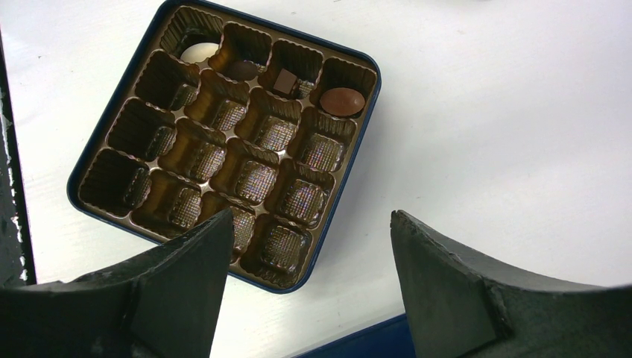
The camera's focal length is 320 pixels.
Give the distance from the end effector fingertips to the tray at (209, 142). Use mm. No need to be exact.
Approximately 164 millimetres.

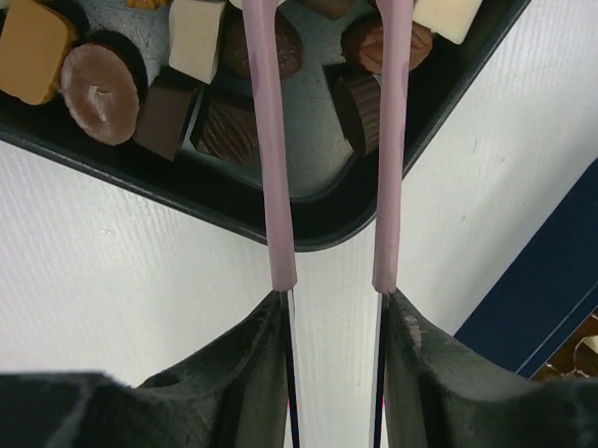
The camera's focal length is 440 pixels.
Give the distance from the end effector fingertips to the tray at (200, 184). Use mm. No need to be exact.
Approximately 81 millimetres.

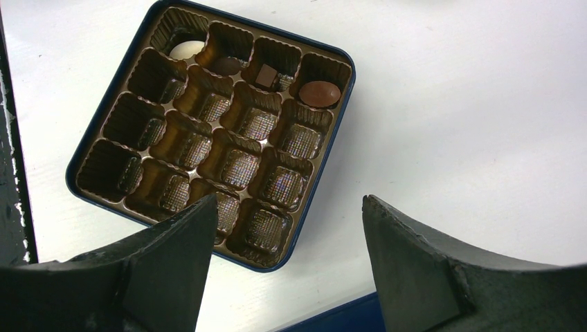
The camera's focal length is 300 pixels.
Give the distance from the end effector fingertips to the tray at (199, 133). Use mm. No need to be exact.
Approximately 161 millimetres.

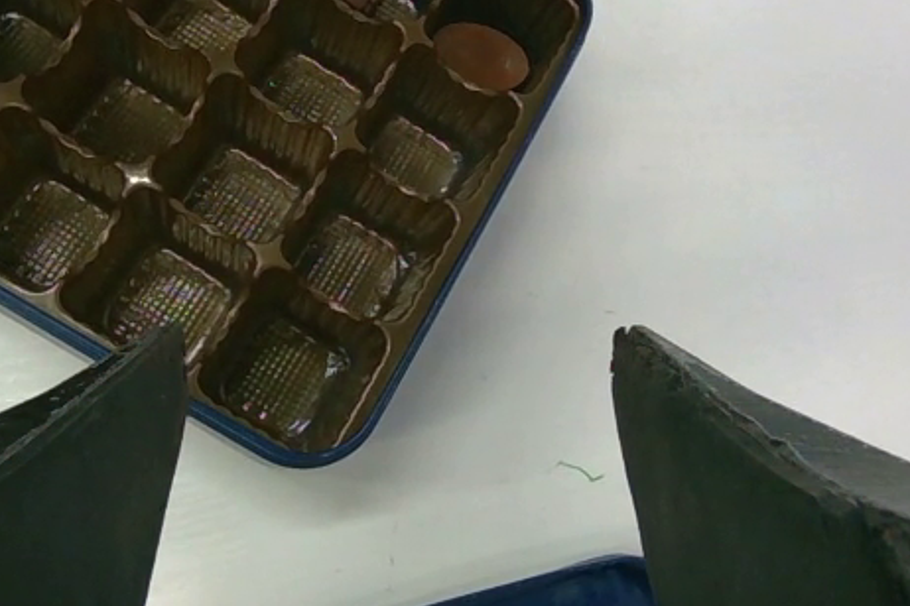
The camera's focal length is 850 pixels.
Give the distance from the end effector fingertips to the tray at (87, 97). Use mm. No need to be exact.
Approximately 177 millimetres.

